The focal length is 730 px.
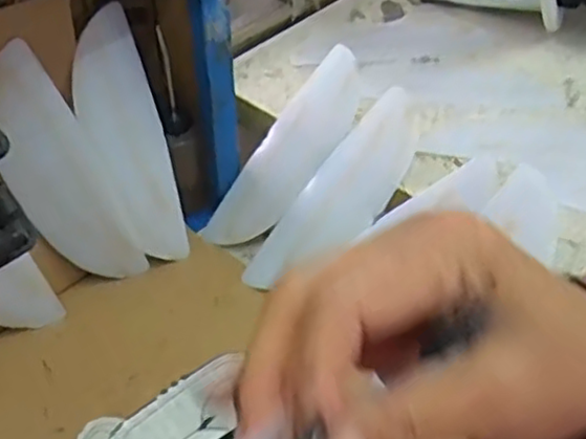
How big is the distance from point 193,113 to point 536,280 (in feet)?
1.56

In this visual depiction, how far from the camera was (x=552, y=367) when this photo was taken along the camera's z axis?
198mm

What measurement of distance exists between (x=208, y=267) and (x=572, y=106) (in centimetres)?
39.0

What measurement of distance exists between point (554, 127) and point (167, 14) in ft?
1.22

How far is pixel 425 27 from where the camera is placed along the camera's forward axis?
2.705 ft

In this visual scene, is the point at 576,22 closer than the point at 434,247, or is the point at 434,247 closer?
the point at 434,247

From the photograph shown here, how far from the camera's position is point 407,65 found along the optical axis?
0.77 meters

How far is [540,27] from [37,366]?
61.4 centimetres

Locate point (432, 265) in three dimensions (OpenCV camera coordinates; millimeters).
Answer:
(37, 12, 194)

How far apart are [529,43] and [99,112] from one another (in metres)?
0.47

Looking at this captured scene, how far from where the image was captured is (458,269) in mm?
195

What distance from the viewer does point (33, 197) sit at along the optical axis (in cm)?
57.2

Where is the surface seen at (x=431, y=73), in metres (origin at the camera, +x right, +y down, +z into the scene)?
(0.143, -0.151, 0.759)

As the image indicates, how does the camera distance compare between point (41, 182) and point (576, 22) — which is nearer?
point (41, 182)

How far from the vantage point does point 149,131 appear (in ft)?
2.04

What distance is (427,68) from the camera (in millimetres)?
766

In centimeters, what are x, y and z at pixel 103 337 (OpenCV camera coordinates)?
(-15.9, 9.9, 59.9)

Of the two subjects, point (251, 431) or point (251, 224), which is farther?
point (251, 224)

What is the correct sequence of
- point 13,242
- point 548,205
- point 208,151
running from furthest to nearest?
1. point 208,151
2. point 548,205
3. point 13,242

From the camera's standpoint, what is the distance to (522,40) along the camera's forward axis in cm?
79.3

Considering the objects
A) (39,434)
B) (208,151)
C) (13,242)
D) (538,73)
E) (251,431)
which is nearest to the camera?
(251,431)

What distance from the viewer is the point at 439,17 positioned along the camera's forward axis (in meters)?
0.84

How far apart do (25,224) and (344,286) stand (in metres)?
0.12
